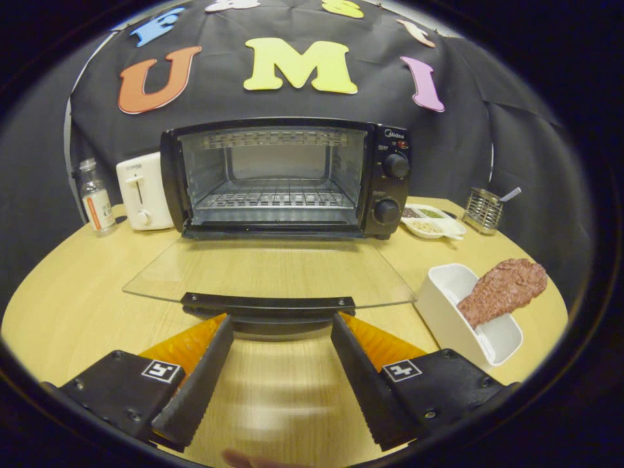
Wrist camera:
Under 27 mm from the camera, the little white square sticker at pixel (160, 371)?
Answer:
No.
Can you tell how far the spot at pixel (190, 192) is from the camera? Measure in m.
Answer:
0.265 m.
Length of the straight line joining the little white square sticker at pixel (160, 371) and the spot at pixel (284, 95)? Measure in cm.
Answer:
68.7 cm.
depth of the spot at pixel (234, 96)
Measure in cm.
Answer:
44.8 cm.
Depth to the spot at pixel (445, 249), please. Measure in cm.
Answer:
31.8 cm.
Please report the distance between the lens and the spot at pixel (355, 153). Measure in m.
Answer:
0.285 m.
